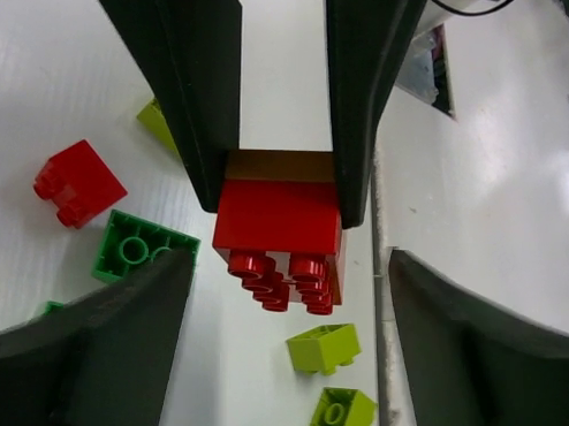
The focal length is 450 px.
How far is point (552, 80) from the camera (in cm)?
73.8
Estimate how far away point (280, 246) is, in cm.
11.0
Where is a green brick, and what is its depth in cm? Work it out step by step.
Pixel: (324, 348)
Endpoints: (290, 359), (358, 342)
Size in the image = √((358 − 290)² + (359 − 342)²) = 70 px
Physical size ≈ 4.3 cm
Distance from the camera = focal length × physical size ÷ size in the image = 450 × 4.3 ÷ 70 = 27.6 cm
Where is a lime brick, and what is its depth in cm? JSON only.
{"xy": [342, 420], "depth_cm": 26.6}
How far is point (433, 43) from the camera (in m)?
0.48
